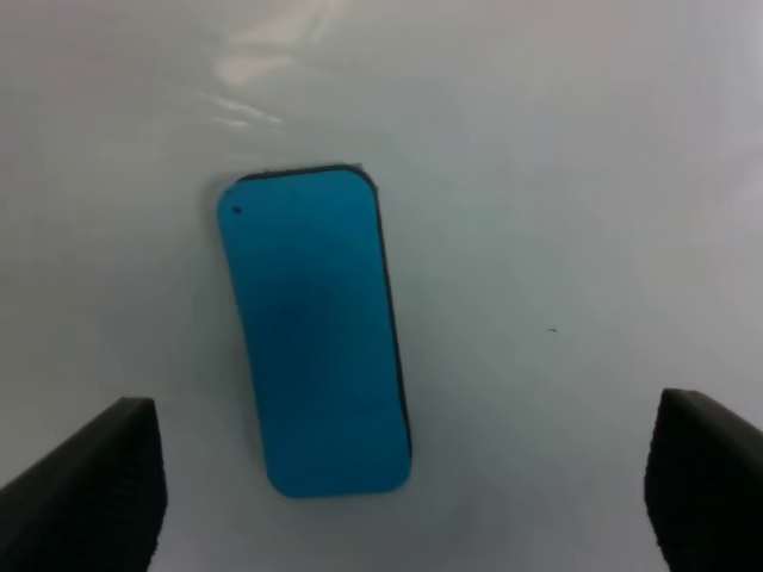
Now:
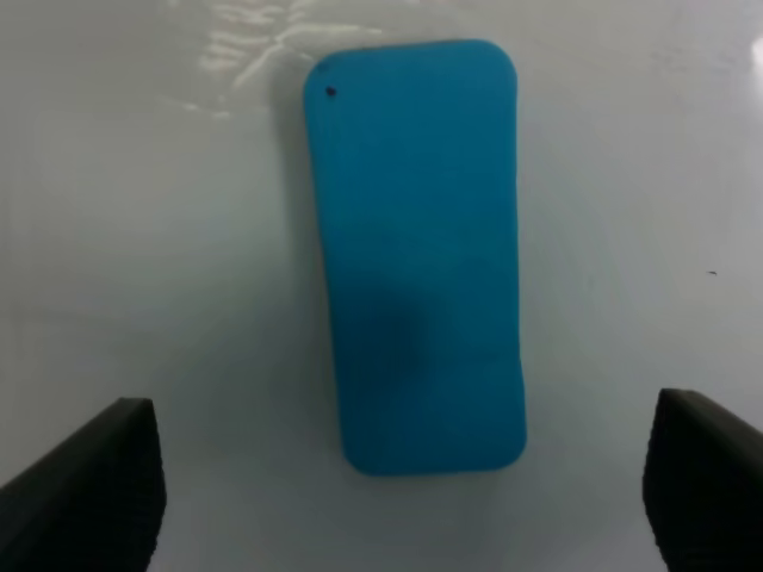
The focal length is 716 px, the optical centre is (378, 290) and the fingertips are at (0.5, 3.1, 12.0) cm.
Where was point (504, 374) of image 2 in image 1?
[388, 419]
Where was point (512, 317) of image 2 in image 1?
[391, 374]
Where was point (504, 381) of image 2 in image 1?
[388, 424]
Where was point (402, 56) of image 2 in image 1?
[289, 183]
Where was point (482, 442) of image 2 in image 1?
[374, 472]
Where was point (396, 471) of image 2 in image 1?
[309, 493]
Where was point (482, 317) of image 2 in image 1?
[368, 374]
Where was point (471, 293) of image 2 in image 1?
[359, 356]
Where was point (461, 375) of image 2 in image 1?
[355, 420]
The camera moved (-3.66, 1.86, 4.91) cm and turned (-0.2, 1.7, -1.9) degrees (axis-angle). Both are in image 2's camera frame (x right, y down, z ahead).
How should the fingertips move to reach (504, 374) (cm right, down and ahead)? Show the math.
Same point in image 1: (388, 419)
Lens distortion: small
Without the rotation = (388, 419) rotated by (0.2, -1.7, 1.9) degrees = (363, 416)
Disparity in x = 363 − 504 = -141 px
Pixels from centre = 363 − 378 = -15 px
Depth = (focal length × move right − pixels from centre × move ahead) ÷ disparity = (716 × (-3.66) − (-15) × 4.91) ÷ (-141) = (-2620.56 − (-73.65)) ÷ (-141) = -2546.91 ÷ (-141) = 18.1 cm
Right of the camera = (x − centre x) × depth ÷ focal length = (504 − 378) × 18.1 ÷ 716 = 3.2 cm
Down from the camera = (y − centre y) × depth ÷ focal length = (374 − 290) × 18.1 ÷ 716 = 2.1 cm
Offset = (right, down, depth) − fingertips = (3.2, 2.1, 18.1) − (0.5, 3.1, 12.0) = (2.7, -1.0, 6.1) cm
Is that point where the fingertips would close? no
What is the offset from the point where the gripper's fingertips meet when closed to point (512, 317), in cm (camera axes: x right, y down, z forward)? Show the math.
Same point in image 1: (391, 374)
Lens distortion: small
Without the rotation = (391, 374) rotated by (0.2, -1.7, 1.9) degrees = (367, 371)
Disparity in x = 367 − 512 = -145 px
Pixels from centre = 367 − 378 = -11 px
Depth = (focal length × move right − pixels from centre × move ahead) ÷ disparity = (716 × (-3.66) − (-11) × 4.91) ÷ (-145) = (-2620.56 − (-54.01)) ÷ (-145) = -2566.55 ÷ (-145) = 17.7 cm
Right of the camera = (x − centre x) × depth ÷ focal length = (512 − 378) × 17.7 ÷ 716 = 3.3 cm
Down from the camera = (y − centre y) × depth ÷ focal length = (317 − 290) × 17.7 ÷ 716 = 0.7 cm
Offset = (right, down, depth) − fingertips = (3.3, 0.7, 17.7) − (0.5, 3.1, 12.0) = (2.8, -2.4, 5.7) cm
Is that point where the fingertips would close? no
